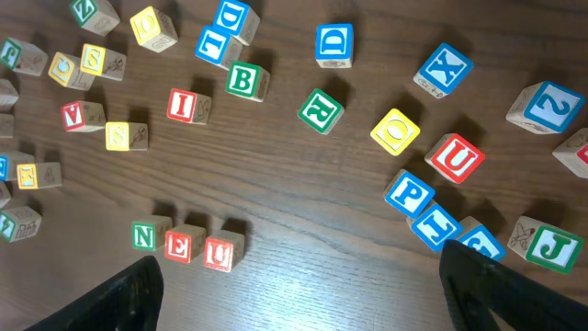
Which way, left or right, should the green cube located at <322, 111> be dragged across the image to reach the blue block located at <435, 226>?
right
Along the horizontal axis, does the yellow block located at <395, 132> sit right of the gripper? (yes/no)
yes
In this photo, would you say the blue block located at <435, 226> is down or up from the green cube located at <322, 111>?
down
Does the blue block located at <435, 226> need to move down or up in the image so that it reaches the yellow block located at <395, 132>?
up
